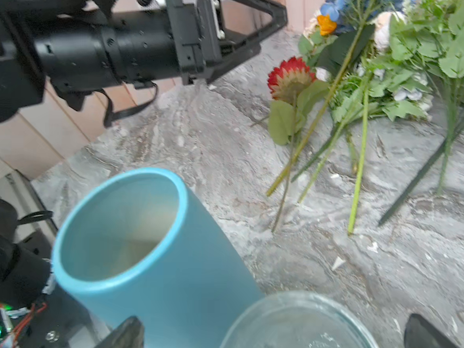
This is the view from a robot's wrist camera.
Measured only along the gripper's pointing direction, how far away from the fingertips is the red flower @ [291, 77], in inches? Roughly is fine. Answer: 17 inches.
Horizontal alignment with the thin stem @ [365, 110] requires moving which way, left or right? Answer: Right.
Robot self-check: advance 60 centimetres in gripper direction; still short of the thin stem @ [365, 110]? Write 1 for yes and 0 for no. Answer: 0
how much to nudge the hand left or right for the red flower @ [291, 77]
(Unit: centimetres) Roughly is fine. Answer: Right: 4 centimetres.
